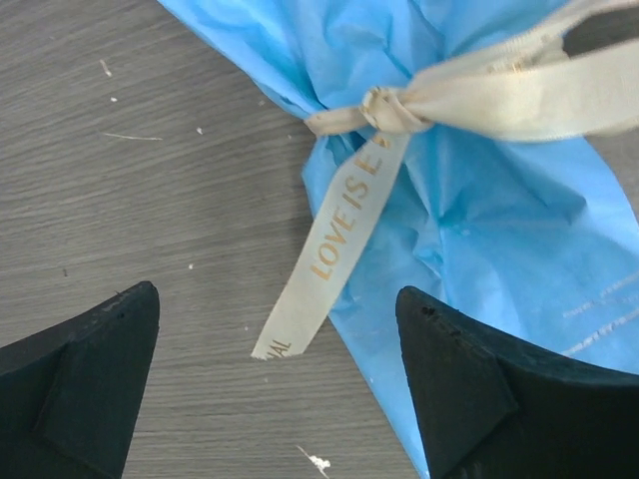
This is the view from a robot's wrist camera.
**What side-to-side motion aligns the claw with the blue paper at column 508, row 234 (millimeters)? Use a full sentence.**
The off-center distance of the blue paper at column 508, row 234 from the gripper centerline is 81 mm to the right.

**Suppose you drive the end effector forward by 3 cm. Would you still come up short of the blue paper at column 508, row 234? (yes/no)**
no

